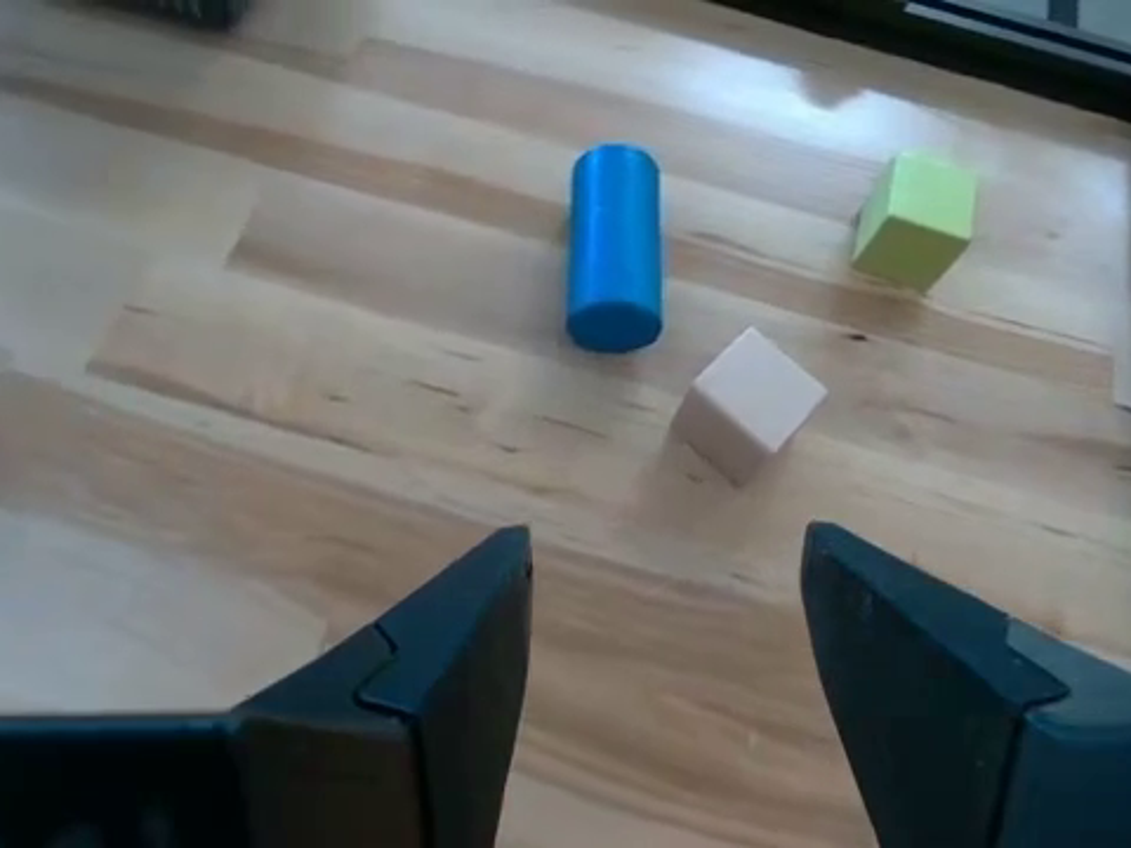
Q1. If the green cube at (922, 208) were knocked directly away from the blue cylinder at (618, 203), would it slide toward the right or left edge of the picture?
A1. right

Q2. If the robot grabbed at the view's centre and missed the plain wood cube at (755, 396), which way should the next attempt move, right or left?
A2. right

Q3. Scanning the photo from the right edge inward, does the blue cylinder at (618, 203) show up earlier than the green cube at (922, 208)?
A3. no

